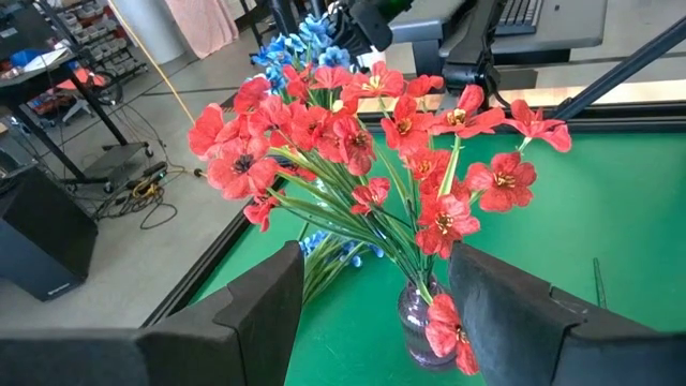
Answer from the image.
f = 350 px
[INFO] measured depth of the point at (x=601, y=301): 15.4 in
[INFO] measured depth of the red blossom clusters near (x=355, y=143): 8.3 in
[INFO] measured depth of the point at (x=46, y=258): 74.6 in
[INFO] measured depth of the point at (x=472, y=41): 24.1 in
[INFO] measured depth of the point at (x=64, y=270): 77.7 in
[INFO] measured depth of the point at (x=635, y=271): 16.0 in
